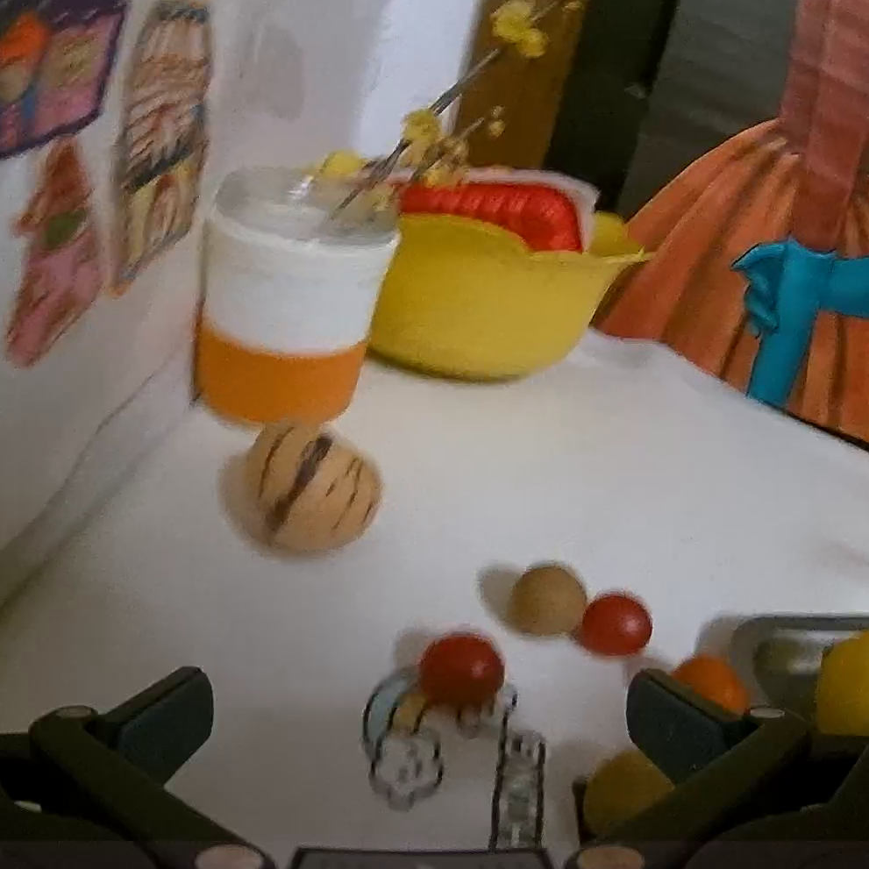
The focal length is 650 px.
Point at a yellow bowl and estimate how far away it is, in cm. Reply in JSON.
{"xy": [494, 303], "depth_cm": 31.8}
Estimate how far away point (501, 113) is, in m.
0.430
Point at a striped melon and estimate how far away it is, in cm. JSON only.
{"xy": [314, 487], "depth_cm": 20.6}
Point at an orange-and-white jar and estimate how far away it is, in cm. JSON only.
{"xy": [288, 303], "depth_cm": 24.9}
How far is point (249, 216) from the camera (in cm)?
23.8
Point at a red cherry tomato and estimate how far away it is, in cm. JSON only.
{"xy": [460, 669], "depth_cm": 18.6}
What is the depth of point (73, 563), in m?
0.199
